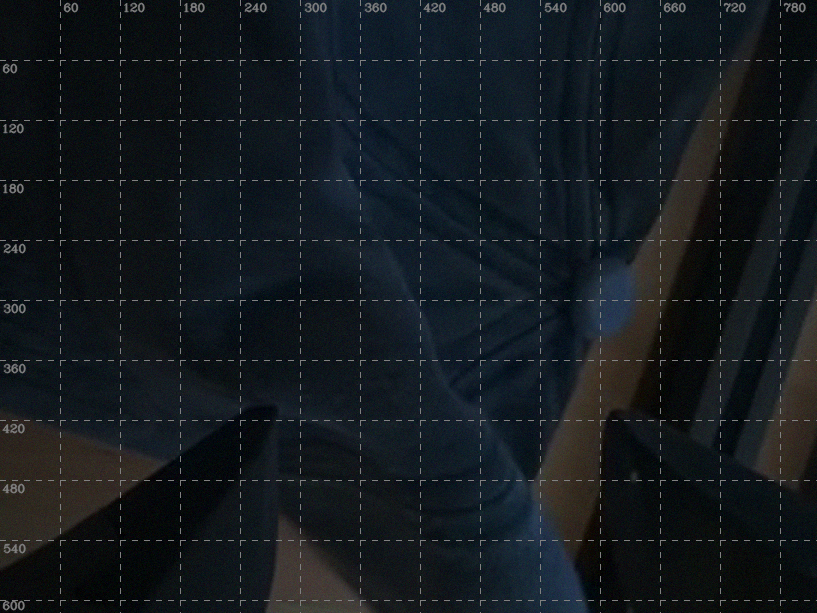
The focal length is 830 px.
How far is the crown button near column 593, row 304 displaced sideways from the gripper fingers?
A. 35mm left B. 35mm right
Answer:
B. 35mm right
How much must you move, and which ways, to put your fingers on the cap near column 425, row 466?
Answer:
1mm left, then 4mm down, then 7mm forward
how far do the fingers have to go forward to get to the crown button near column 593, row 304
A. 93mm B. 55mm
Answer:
B. 55mm
